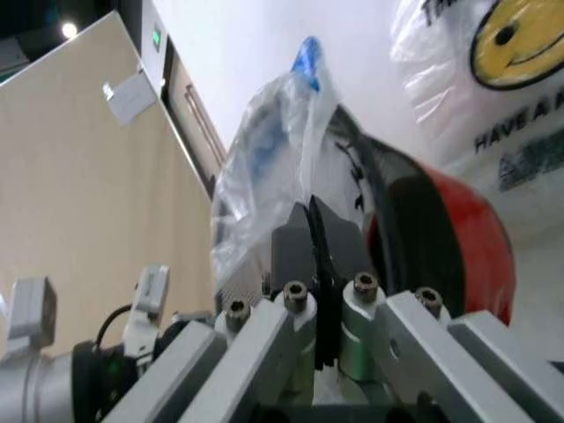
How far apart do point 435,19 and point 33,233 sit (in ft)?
5.975

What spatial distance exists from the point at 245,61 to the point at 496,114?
54.9 cm

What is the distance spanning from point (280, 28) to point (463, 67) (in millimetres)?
365

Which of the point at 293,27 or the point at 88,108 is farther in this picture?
the point at 88,108

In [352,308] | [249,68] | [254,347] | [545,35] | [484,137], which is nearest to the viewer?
[254,347]

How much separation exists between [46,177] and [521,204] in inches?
74.95

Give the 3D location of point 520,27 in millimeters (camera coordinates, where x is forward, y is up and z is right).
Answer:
(315, 155, 268)

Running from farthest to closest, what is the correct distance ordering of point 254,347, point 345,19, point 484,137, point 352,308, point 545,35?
point 345,19, point 484,137, point 545,35, point 352,308, point 254,347

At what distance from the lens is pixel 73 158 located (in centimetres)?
152.9

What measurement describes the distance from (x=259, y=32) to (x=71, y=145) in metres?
1.388

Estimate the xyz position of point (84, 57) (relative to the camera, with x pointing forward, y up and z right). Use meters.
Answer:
(1.600, 0.660, -1.100)

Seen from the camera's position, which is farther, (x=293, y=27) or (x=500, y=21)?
(x=293, y=27)

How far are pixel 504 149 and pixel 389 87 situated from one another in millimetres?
179

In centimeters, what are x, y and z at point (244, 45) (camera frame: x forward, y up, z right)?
(70.3, 31.0, -8.5)

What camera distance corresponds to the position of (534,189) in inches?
14.20

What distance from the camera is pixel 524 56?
0.319 meters

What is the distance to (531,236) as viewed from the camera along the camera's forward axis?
38.9cm

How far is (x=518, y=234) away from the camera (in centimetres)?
39.8

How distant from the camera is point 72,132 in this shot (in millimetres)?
1539

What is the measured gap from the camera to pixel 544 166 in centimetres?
34.6

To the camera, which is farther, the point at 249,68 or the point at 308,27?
the point at 249,68

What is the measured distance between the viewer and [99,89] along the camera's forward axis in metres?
1.605

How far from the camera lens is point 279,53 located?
0.628 metres
